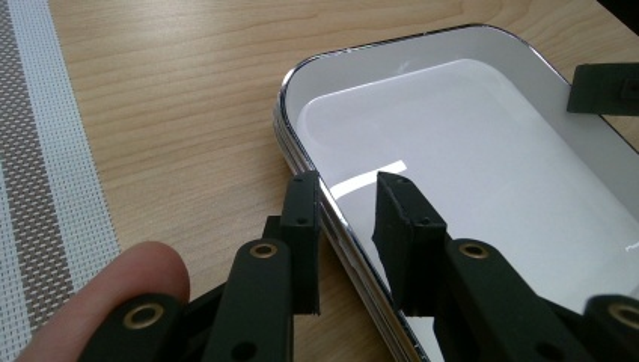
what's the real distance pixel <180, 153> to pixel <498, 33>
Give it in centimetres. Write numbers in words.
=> Eighteen centimetres.
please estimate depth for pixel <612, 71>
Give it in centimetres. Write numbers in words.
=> Fifteen centimetres.
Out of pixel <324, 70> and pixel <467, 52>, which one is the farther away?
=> Pixel <467, 52>.
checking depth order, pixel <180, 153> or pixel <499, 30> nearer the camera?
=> Pixel <180, 153>.
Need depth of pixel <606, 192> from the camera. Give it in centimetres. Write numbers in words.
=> Seventeen centimetres.
